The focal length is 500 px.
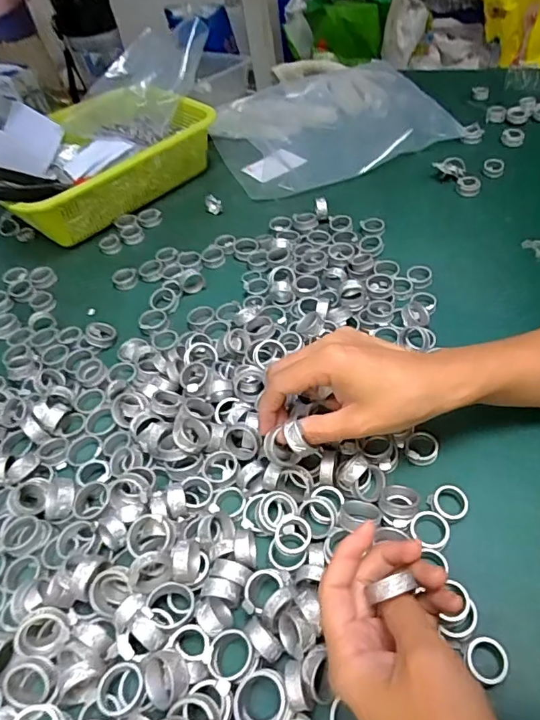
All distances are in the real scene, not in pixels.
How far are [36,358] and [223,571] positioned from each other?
0.956 ft

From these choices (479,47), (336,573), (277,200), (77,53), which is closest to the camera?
(336,573)

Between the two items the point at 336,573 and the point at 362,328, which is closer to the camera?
the point at 336,573

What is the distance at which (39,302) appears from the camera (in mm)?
535

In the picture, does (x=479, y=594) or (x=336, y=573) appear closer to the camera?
(x=336, y=573)

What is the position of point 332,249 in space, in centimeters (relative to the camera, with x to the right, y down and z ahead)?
(6.6, -11.3, 50.4)

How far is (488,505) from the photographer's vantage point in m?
0.317

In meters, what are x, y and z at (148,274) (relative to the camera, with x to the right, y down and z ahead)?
(-0.123, -0.090, 0.543)

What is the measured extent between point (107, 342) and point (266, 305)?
14.9 centimetres

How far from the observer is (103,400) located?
0.426 metres

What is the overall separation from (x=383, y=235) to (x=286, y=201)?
146 millimetres

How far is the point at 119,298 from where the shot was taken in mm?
530

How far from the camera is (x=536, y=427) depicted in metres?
0.352

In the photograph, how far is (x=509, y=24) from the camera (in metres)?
1.361

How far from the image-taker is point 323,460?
13.51 inches

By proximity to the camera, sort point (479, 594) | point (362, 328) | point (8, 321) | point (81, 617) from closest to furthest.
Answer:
point (479, 594) < point (81, 617) < point (362, 328) < point (8, 321)

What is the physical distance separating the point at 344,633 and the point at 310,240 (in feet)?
1.300

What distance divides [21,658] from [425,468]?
10.45 inches

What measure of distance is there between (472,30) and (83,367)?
5.665 ft

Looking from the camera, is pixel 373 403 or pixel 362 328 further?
pixel 362 328

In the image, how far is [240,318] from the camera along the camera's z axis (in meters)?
0.455

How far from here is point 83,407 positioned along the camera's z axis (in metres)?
0.440

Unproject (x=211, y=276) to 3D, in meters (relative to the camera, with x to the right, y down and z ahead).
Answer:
(-0.058, -0.086, 0.529)
